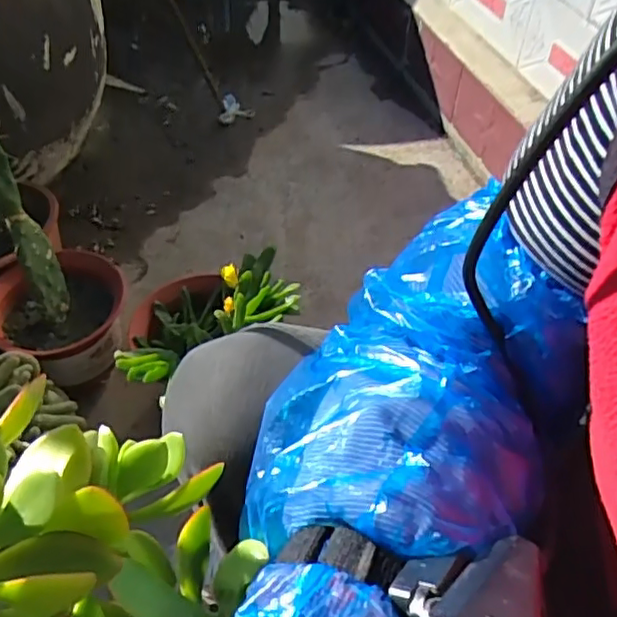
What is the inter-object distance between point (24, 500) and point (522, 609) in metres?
0.171

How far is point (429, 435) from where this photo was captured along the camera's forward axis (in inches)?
10.06

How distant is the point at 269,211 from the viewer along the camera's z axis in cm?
113.9

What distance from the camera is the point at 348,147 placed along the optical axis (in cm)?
130.5

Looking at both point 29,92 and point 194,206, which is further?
point 194,206

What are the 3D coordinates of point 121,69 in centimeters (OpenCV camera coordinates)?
(-50.4, -64.1, 163.7)

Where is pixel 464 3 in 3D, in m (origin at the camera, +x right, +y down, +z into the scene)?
(0.312, -0.619, 1.329)

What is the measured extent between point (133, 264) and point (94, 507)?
84.2cm

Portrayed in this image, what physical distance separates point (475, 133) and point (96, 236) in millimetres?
736

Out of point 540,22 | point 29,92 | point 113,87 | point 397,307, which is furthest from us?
point 113,87

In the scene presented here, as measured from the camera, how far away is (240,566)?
254 mm

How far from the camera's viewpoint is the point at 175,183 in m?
1.202

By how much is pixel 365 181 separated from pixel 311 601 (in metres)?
1.089

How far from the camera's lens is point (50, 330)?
77.6 centimetres

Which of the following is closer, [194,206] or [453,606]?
[453,606]

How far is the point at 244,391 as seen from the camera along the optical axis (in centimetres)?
31.5

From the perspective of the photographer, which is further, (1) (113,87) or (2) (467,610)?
(1) (113,87)

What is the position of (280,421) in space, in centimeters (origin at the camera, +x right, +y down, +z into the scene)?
(-1.4, 5.4, 29.1)

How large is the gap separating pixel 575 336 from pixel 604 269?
55 millimetres

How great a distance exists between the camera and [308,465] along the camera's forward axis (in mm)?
255

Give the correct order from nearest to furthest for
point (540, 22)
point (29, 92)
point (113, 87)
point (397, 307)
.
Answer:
point (397, 307) < point (29, 92) < point (540, 22) < point (113, 87)

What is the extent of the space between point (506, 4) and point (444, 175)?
0.311m

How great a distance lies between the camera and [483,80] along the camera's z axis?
4.009 feet
